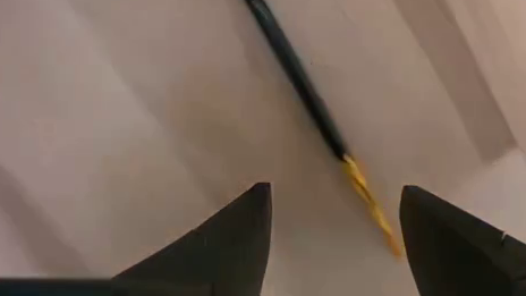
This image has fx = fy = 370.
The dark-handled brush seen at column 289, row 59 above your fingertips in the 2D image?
Yes.
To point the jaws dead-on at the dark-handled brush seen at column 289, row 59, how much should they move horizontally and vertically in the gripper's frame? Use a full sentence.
The sideways and vertical offset from the gripper's axis to the dark-handled brush seen at column 289, row 59 is 0.016 m to the left and 0.046 m up.
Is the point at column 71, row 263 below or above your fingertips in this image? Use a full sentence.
The point at column 71, row 263 appears below the fingertips in the image.
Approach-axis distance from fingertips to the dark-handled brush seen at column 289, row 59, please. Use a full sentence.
Measured along the approach axis, the fingertips are short of the dark-handled brush seen at column 289, row 59 by 0.013 m.
